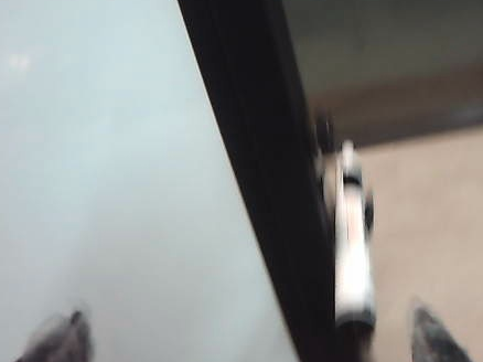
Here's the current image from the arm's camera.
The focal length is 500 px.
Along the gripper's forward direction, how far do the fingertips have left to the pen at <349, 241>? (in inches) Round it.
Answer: 4
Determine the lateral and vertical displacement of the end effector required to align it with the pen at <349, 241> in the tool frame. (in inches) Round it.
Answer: right 1; down 3
